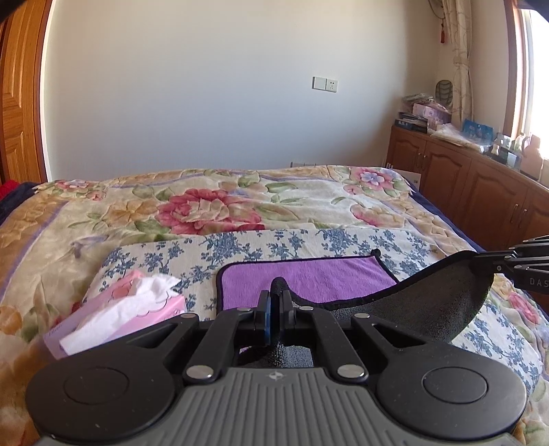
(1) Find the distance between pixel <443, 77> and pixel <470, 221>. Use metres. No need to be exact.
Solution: about 1.3 m
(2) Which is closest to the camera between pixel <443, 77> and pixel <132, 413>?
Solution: pixel <132, 413>
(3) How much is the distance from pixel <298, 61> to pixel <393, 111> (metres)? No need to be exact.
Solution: about 0.8 m
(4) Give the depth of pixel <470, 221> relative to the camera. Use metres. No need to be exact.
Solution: about 1.1 m
